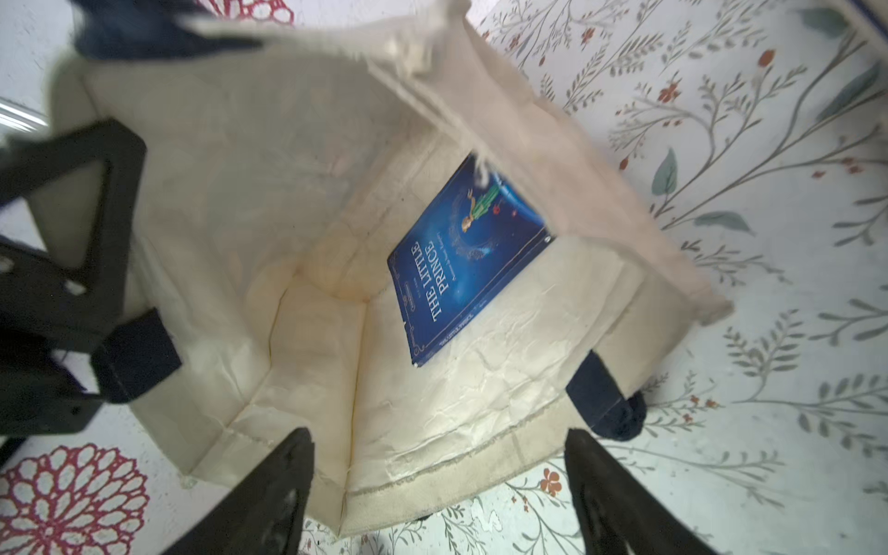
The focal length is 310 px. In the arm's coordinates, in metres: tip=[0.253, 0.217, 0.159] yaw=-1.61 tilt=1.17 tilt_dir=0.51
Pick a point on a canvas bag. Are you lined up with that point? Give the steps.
Canvas bag: at (230, 192)
Spot straight below the gripper: (640, 443)
Offset right in the image ≈ -0.135 m
Offset up in the image ≈ 0.137 m
Image right, in the arm's axes = (cos(yaw), sin(yaw)) = (cos(-1.61), sin(-1.61)) = (-0.039, -0.999)
Image up, in the arm's axes = (-sin(yaw), cos(yaw)) = (0.999, -0.039)
Move = offset right × image right + offset up × image up = -0.135 × (-0.039, -0.999) + 0.137 × (0.999, -0.039) = (0.142, 0.130) m
New position = tip + move = (0.253, 0.217) + (0.142, 0.130) = (0.395, 0.347) m
Length of the move = √(0.142² + 0.130²) = 0.193 m
Lined up (within 0.02 m)? 0.193 ≥ 0.02, so no
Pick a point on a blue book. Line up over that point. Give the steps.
Blue book: at (468, 259)
Spot straight below the gripper: (640, 443)
Offset right in the image ≈ -0.096 m
Offset up in the image ≈ 0.137 m
Image right, in the arm's axes = (cos(yaw), sin(yaw)) = (cos(-1.61), sin(-1.61)) = (-0.039, -0.999)
Image up, in the arm's axes = (-sin(yaw), cos(yaw)) = (0.999, -0.039)
Move = offset right × image right + offset up × image up = -0.096 × (-0.039, -0.999) + 0.137 × (0.999, -0.039) = (0.141, 0.091) m
New position = tip + move = (0.253, 0.217) + (0.141, 0.091) = (0.394, 0.308) m
Length of the move = √(0.141² + 0.091²) = 0.168 m
Lined up before moving (within 0.02 m)? 0.168 ≥ 0.02, so no
